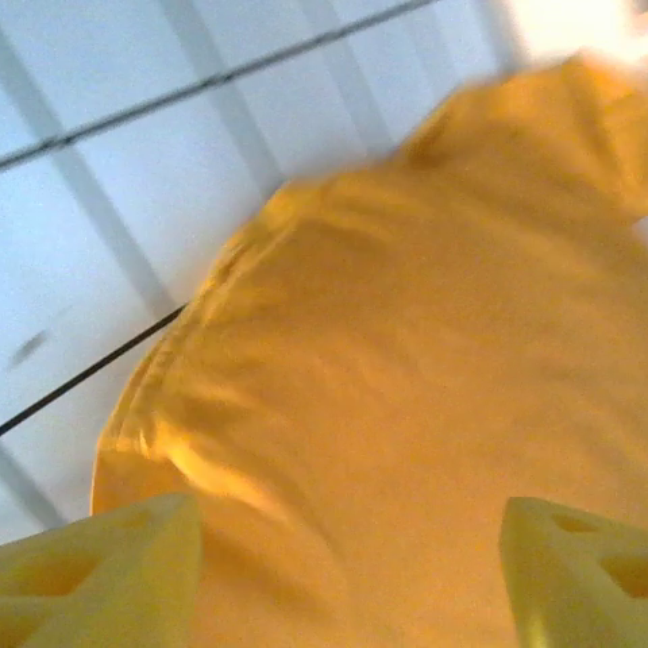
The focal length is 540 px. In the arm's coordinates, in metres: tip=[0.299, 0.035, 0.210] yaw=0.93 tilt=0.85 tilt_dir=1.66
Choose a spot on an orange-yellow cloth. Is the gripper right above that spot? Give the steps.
Orange-yellow cloth: pixel (440, 334)
Going straight down, the gripper lands at: (67, 419)
Offset right in the picture ≈ 0.168 m
Offset up in the picture ≈ 0.043 m
Picture right, in the arm's axes = (cos(yaw), sin(yaw)) = (cos(0.93), sin(0.93)) = (0.598, 0.802)
Picture up, in the arm's axes = (-sin(yaw), cos(yaw)) = (-0.802, 0.598)
Move = offset right * picture right + offset up * picture up = 0.168 * (0.598, 0.802) + 0.043 * (-0.802, 0.598) = (0.066, 0.160) m
Goal = tip + move = (0.299, 0.035) + (0.066, 0.160) = (0.365, 0.195) m
Distance to move = sqrt(0.066^2 + 0.160^2) = 0.173 m
Lined up (within 0.02 m)? 0.173 >= 0.02, so no
